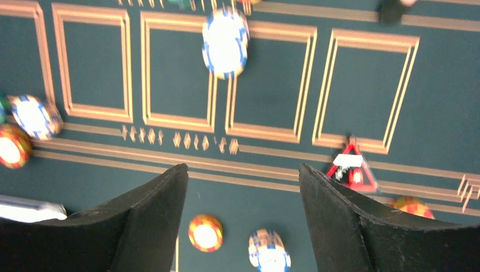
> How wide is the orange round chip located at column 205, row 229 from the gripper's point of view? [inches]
1.6in.
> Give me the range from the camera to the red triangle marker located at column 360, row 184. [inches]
10.2in.
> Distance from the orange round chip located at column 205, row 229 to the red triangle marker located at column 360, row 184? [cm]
18.1cm.
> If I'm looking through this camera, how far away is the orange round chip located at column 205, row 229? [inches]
11.3in.
